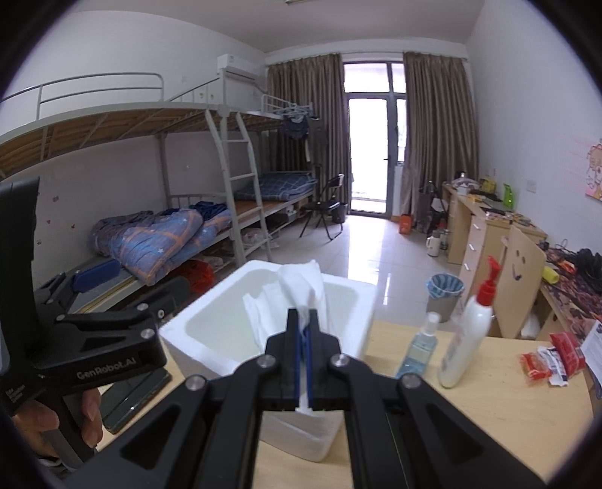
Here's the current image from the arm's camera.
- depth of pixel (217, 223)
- I'd estimate 1691 mm.
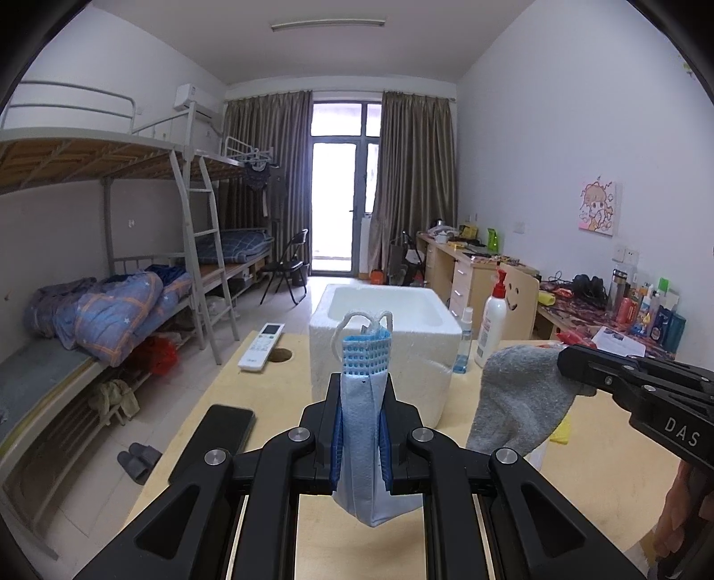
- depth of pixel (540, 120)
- I'd estimate 1321 mm.
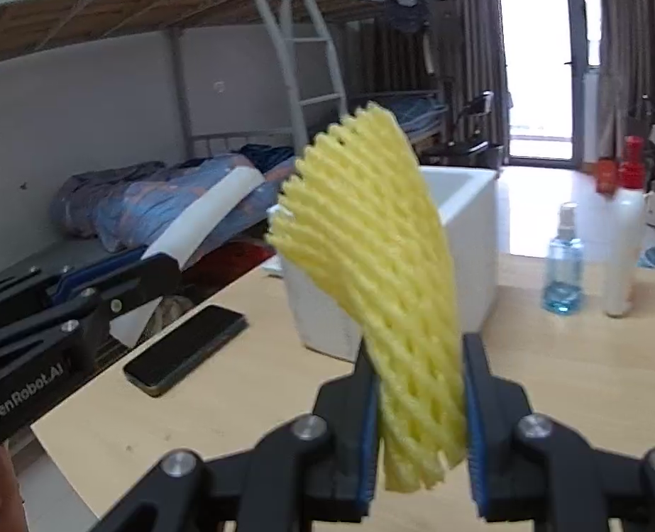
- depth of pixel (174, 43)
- I'd estimate 2376 mm.
